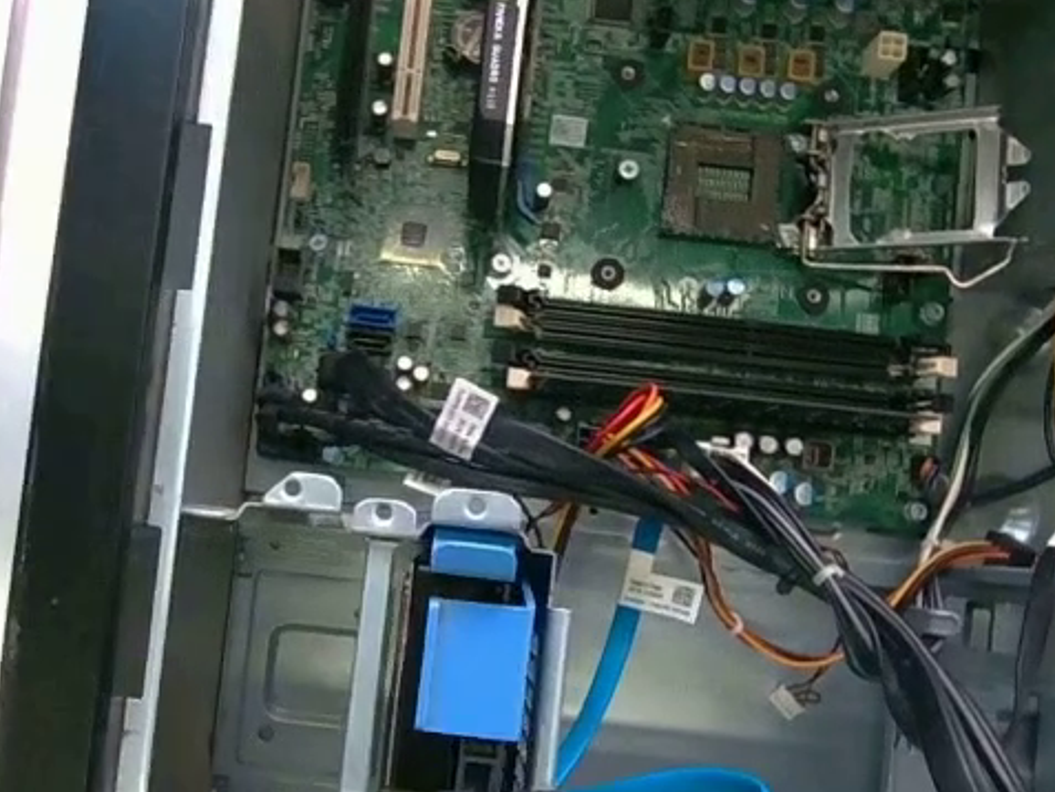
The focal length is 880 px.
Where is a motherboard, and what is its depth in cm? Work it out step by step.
Position in the image: (587, 175)
Edge pixels: (291, 160), (953, 249)
Span in pixels = sqrt((953 - 291)^2 + (249 - 160)^2) = 668 px
Physical span ≈ 23.7 cm
Depth = focal length * physical span / span in pixels = 880 * 23.7 / 668 = 31.2 cm
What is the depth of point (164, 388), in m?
0.164
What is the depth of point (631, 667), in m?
0.327
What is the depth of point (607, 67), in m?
0.322
